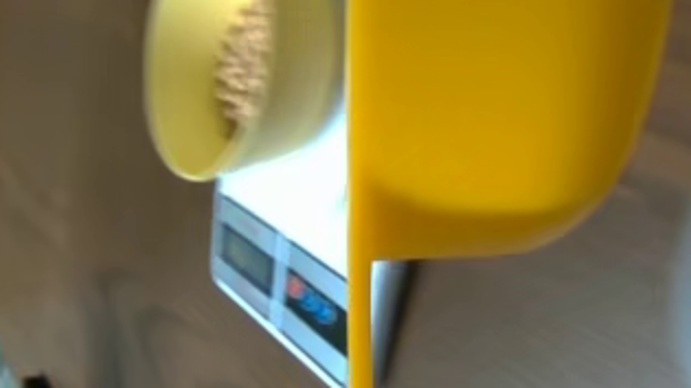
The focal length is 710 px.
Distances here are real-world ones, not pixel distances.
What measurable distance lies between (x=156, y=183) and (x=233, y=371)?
173mm

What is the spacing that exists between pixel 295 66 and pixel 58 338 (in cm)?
55.6

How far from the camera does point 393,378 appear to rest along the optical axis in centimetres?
33.9

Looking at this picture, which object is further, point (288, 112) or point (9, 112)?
point (9, 112)

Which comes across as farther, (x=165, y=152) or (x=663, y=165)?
(x=165, y=152)

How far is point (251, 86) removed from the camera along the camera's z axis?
350 mm

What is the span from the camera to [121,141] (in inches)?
24.00

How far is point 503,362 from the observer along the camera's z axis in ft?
0.948

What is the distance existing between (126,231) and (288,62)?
35.7 centimetres

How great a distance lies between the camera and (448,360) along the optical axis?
31.1 cm

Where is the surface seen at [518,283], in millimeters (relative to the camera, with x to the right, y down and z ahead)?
(69, 36, 284)

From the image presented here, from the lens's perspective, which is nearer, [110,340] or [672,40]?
[672,40]

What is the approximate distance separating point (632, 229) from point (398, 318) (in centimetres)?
12.6

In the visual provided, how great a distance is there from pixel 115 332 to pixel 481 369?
0.406 m

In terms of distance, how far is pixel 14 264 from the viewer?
862 mm

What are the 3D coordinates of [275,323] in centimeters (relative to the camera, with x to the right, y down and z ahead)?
(-3.9, 7.2, 39.2)

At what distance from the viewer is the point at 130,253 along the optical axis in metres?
0.587

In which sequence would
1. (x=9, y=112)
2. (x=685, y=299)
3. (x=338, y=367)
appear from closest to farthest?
(x=685, y=299) < (x=338, y=367) < (x=9, y=112)

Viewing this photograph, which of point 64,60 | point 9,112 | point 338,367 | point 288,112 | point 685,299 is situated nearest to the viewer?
point 685,299

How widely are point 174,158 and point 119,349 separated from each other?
317mm

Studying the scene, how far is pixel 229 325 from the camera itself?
459 mm

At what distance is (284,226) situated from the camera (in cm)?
37.7

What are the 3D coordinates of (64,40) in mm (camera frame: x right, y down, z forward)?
(-286, -156, 730)
